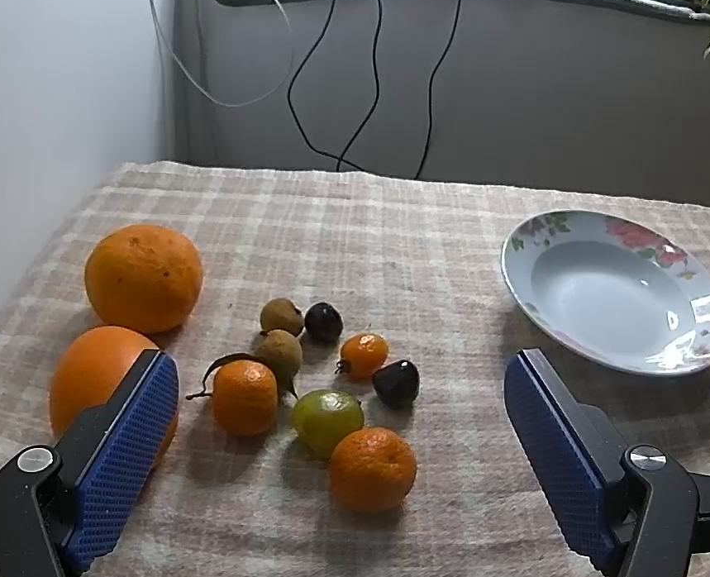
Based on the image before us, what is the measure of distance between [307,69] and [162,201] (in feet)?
1.126

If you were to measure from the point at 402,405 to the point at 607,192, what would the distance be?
2.258 feet

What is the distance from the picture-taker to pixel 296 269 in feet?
1.181

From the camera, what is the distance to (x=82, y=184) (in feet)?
1.404

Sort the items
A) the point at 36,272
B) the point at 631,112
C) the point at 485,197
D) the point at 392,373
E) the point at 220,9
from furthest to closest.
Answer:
the point at 631,112, the point at 220,9, the point at 485,197, the point at 36,272, the point at 392,373

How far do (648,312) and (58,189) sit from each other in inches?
19.36

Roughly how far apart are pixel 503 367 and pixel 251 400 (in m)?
0.153

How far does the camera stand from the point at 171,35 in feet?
1.971

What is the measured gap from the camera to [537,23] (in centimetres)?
61.3

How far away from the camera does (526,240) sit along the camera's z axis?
353mm

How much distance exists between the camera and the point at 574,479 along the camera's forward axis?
0.262ft

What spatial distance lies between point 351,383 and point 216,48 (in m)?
0.570

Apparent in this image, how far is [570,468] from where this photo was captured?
8.1cm

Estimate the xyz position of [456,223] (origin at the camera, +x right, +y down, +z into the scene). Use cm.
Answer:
(8.6, -5.4, 41.9)

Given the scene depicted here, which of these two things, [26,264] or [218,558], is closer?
[218,558]

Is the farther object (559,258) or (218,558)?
(559,258)

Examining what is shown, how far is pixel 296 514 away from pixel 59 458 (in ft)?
0.538

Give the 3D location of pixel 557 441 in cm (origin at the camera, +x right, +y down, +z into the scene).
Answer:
(3.8, 3.0, 8.7)

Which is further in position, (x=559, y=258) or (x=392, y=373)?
(x=559, y=258)

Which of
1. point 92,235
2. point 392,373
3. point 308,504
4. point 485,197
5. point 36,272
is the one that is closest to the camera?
point 308,504

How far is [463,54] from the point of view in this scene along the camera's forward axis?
644mm

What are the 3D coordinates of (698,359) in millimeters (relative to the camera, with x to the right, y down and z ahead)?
(212, 51, 261)

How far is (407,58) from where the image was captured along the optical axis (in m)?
0.643
